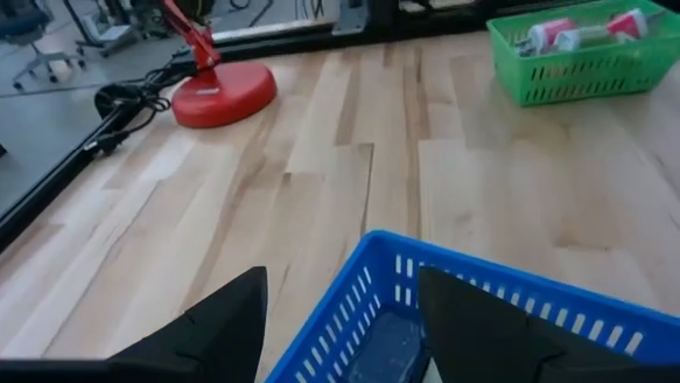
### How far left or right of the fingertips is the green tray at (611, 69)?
The left/right displacement of the green tray at (611, 69) relative to the tool tip is 269 mm to the right.

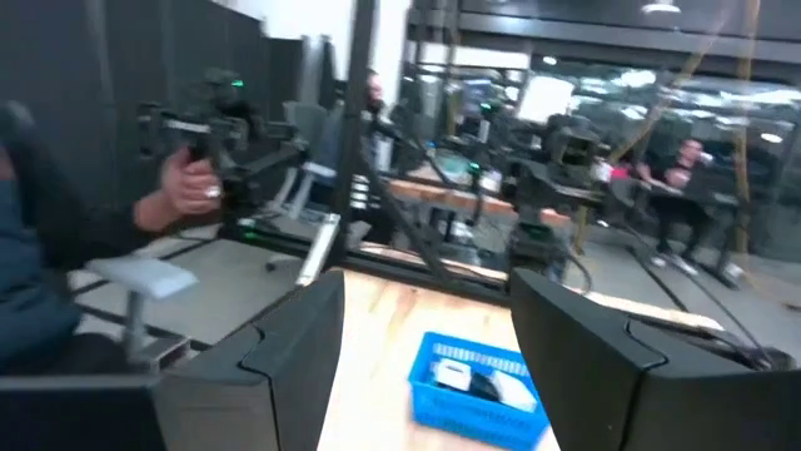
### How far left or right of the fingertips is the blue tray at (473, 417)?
The left/right displacement of the blue tray at (473, 417) relative to the tool tip is 65 mm to the right.

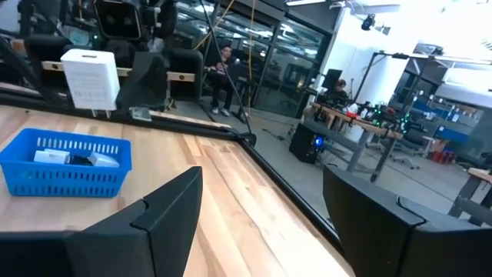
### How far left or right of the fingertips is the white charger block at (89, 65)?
The left/right displacement of the white charger block at (89, 65) relative to the tool tip is 135 mm to the left.

